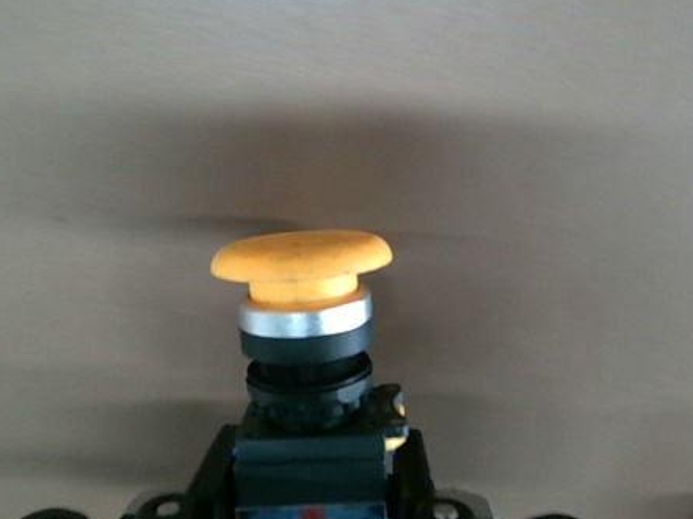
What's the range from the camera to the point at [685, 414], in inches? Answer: About 6.9 inches
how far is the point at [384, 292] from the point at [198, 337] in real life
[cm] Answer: About 5.1 centimetres
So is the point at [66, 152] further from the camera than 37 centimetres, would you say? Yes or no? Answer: No
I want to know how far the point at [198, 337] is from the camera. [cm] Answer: About 16.4 centimetres
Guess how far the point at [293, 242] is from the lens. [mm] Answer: About 126 millimetres
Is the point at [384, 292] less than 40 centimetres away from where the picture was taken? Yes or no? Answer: Yes
